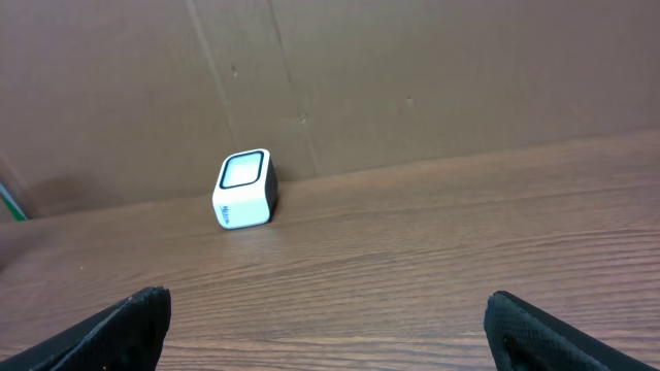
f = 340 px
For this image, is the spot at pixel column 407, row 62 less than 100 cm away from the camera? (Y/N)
Y
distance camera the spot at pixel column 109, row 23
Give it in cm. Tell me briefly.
It's roughly 60.5 cm from the lens.
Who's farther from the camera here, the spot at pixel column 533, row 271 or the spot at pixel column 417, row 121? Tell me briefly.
That would be the spot at pixel column 417, row 121.
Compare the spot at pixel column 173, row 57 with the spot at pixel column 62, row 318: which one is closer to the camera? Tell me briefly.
Looks like the spot at pixel column 62, row 318.
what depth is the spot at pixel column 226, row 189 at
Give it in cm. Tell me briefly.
53.7 cm, roughly.
